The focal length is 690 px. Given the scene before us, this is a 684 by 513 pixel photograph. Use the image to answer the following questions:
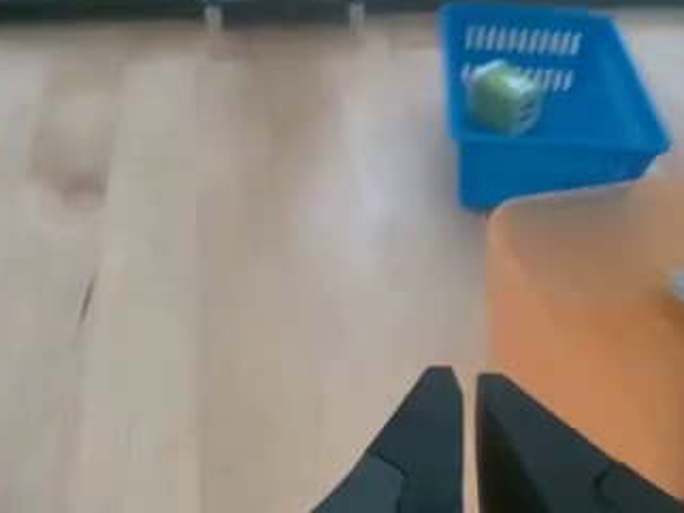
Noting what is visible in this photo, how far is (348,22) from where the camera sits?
55.1 centimetres

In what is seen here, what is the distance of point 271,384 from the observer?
0.993ft

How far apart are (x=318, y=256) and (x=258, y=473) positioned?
126mm

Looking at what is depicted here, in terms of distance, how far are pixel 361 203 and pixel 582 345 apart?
0.479 feet

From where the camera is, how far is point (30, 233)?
0.372 meters

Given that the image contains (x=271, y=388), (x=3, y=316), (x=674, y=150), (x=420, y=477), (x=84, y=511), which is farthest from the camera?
(x=674, y=150)

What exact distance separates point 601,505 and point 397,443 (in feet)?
0.078

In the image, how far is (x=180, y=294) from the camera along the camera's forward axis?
0.341m

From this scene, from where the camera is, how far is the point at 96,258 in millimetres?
359

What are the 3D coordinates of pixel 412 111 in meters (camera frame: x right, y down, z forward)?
(0.047, -0.095, 0.460)

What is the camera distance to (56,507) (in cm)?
26.2

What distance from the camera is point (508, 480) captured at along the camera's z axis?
3.07 inches

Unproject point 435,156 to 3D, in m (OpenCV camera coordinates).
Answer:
(0.058, -0.061, 0.425)

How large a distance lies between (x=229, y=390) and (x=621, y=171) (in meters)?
0.224

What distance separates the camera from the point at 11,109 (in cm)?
45.5

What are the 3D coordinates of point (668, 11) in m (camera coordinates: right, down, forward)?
(0.284, -0.214, 0.586)

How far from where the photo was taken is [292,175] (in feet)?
1.341

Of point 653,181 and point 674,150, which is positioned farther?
point 674,150

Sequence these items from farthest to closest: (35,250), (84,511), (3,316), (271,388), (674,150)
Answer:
(674,150) → (35,250) → (3,316) → (271,388) → (84,511)

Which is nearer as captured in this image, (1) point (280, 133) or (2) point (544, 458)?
(2) point (544, 458)

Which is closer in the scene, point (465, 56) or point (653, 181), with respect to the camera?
point (653, 181)

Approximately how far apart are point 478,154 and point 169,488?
214 millimetres

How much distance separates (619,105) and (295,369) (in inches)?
9.90
